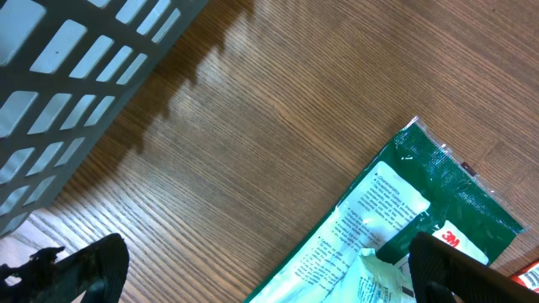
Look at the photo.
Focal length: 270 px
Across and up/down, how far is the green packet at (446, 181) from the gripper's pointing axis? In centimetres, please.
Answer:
14.6 centimetres right, then 4.8 centimetres down
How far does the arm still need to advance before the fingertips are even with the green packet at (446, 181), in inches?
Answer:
4.7 inches
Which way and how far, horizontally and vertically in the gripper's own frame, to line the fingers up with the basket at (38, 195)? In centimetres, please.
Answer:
17.5 centimetres left, then 4.7 centimetres down
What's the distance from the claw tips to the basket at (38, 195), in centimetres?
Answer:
20.6 centimetres
